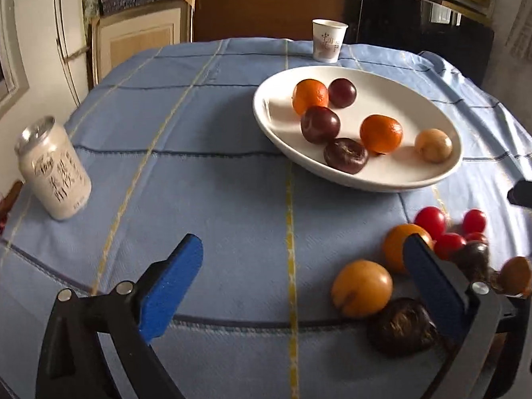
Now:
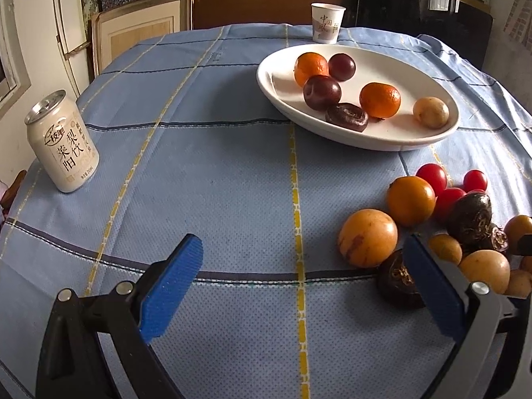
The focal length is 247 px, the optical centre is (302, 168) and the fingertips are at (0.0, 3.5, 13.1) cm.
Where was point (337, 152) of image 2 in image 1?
[335, 192]
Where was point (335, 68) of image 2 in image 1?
[335, 94]
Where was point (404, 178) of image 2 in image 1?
[402, 226]
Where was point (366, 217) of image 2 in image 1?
[360, 271]
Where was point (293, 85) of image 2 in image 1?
[291, 113]
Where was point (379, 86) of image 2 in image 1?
[381, 120]
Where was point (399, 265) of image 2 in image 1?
[392, 318]
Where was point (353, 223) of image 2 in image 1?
[347, 278]
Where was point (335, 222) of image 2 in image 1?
[329, 270]
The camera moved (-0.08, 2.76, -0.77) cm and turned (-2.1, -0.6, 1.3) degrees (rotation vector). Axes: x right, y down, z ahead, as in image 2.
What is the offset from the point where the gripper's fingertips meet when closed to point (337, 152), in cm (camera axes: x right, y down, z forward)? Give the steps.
Match in image 1: (335, 192)
Lens distortion: small
Without the rotation = (335, 192) rotated by (2.1, 0.6, -1.3) degrees = (338, 182)
Parallax in y = 182 - 152 = 30 px
Pixels from centre = 182 - 168 = 14 px
Depth = (focal length * move down - pixels from centre * move ahead) / parallax = (247 * 2.76 - 14 * (-0.77)) / 30 = (681.72 - (-10.78)) / 30 = 692.5 / 30 = 23.1 cm
Right of the camera = (x - centre x) * depth / focal length = (337 - 302) * 23.1 / 247 = 3.3 cm
Down from the camera = (y - centre y) * depth / focal length = (152 - 168) * 23.1 / 247 = -1.5 cm
Offset = (right, down, depth) - fingertips = (3.3, -1.5, 23.1) - (0.0, 3.5, 13.1) = (3.3, -5.0, 10.0) cm
Between the fingers? no
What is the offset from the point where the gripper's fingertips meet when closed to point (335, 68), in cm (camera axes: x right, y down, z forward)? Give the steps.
Match in image 1: (335, 94)
Lens distortion: too large to triangulate
Depth ≈ 31.2 cm
Right of the camera ≈ 4.4 cm
Down from the camera ≈ -13.5 cm
Offset = (right, down, depth) - fingertips = (4.4, -13.5, 31.2) - (0.0, 3.5, 13.1) = (4.4, -17.0, 18.1) cm
Between the fingers? no
